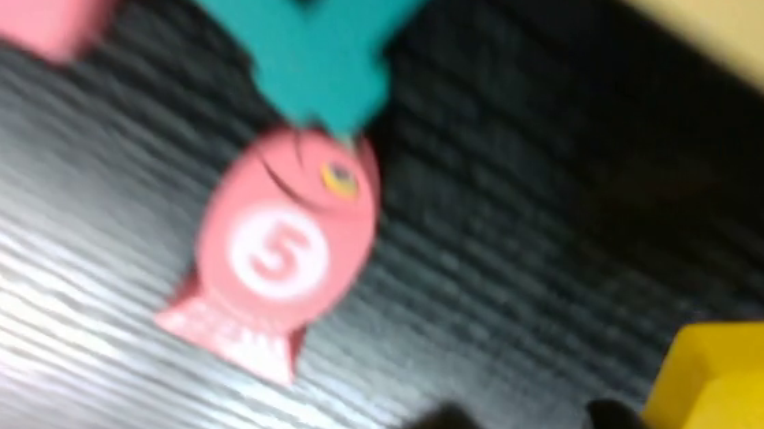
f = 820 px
What gripper opening do I need for the curved number near column 278, row 252? Tell me briefly.
I'd estimate 15 mm.
